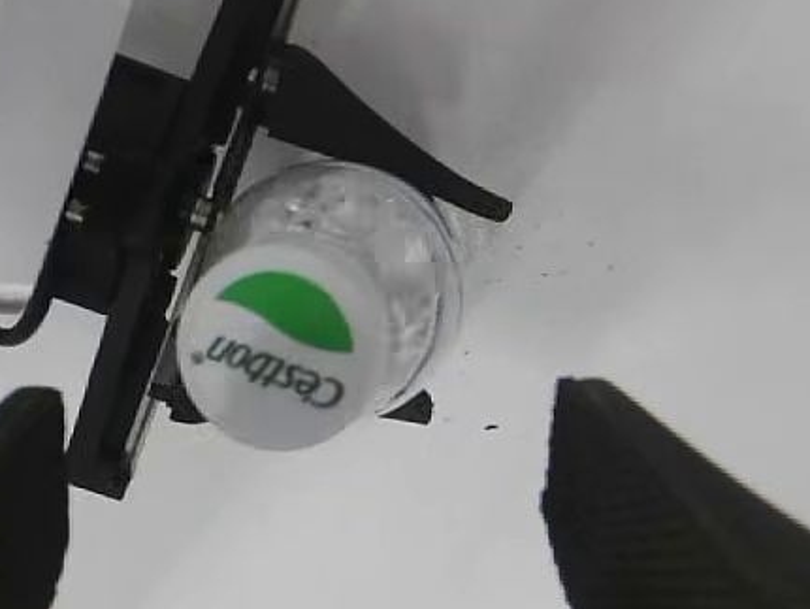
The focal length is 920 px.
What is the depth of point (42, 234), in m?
0.165
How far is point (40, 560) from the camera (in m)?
0.111
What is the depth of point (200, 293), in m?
0.139
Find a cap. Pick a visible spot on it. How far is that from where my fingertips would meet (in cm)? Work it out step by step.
Where the fingertips would meet: pixel (310, 451), depth ≈ 12.1 cm
Cap: pixel (270, 351), depth ≈ 13.6 cm
Forward = object depth - fingertip depth = 13.6 - 12.1 = 1.5 cm
Right of the fingertips ≈ -0.6 cm
Down from the fingertips ≈ -1.2 cm
Straight-line distance = √(forward² + right² + down²) = √(1.5² + (-0.6)² + (-1.2)²) = 2.0 cm
